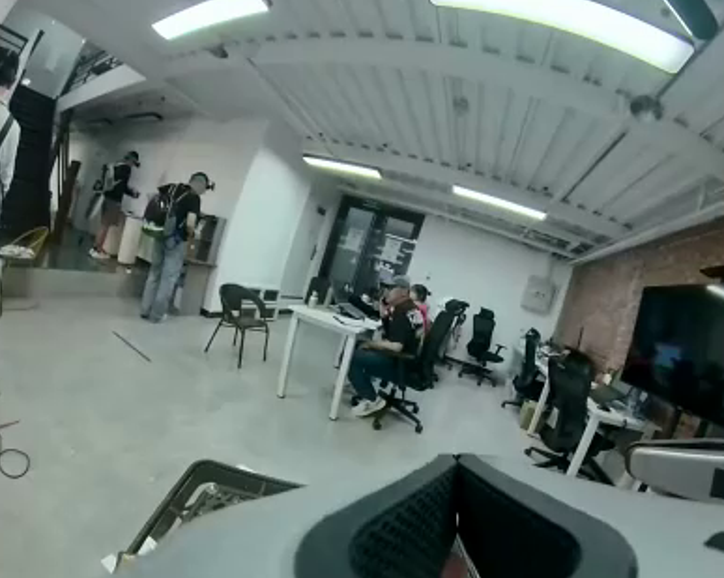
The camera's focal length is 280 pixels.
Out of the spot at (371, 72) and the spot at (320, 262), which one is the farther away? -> The spot at (320, 262)
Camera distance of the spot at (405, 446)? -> About 1.91 m
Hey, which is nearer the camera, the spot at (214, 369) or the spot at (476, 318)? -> The spot at (214, 369)
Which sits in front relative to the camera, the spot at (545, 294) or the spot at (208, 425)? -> The spot at (208, 425)
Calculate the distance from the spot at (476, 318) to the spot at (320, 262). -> About 3.02 m
